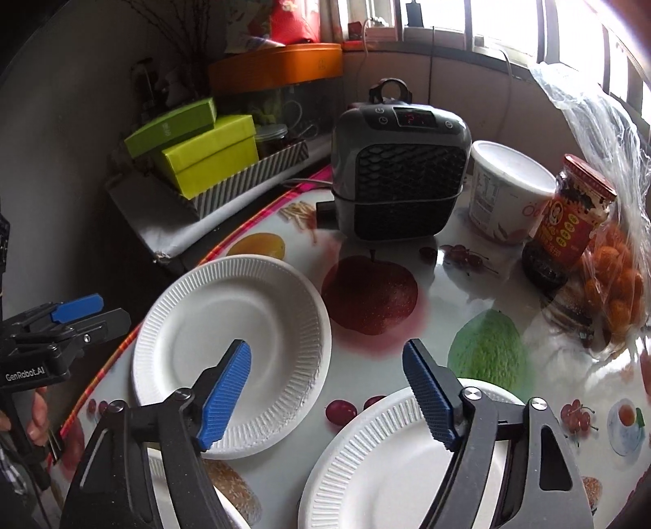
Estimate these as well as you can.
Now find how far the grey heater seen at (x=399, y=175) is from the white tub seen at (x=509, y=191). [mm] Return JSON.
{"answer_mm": 127}
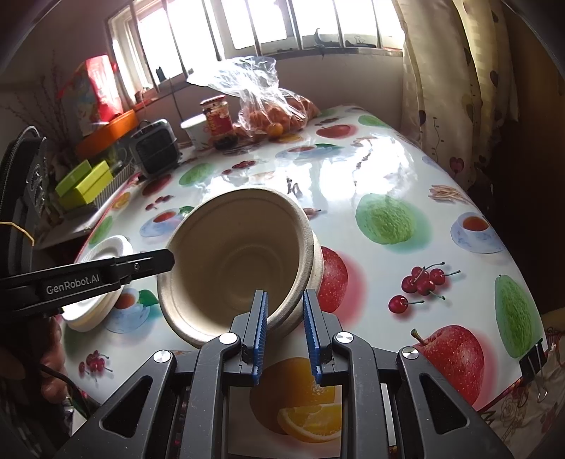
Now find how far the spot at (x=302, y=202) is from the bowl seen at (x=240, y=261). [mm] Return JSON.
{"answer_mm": 133}
